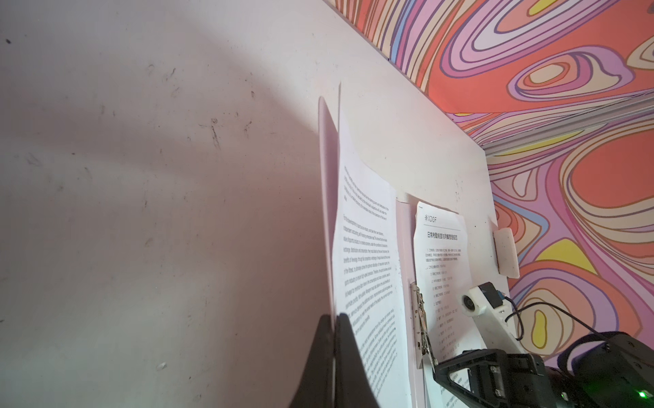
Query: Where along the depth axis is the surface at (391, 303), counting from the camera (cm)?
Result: about 25.9 centimeters
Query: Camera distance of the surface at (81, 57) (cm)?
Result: about 12.6 centimeters
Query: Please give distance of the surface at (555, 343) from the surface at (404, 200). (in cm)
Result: about 67.4 centimeters
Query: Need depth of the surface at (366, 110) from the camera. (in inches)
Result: about 12.3 inches
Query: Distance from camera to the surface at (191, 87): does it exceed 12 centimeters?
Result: yes
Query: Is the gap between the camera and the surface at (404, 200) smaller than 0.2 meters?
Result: no
